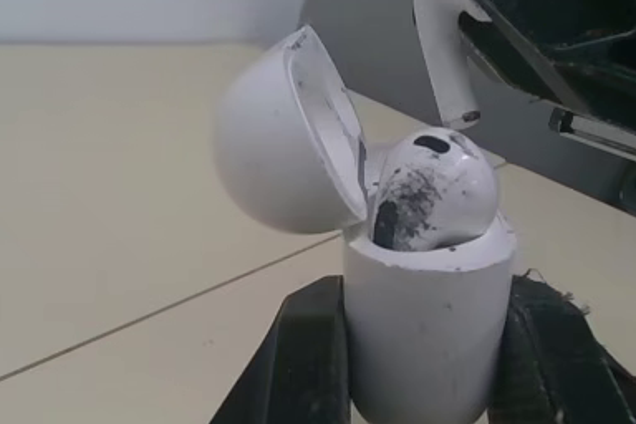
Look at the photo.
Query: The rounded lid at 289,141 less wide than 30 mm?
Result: Yes
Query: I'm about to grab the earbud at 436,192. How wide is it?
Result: 14 mm
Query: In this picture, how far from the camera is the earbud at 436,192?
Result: 71 mm
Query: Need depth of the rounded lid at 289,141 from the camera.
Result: 68 mm
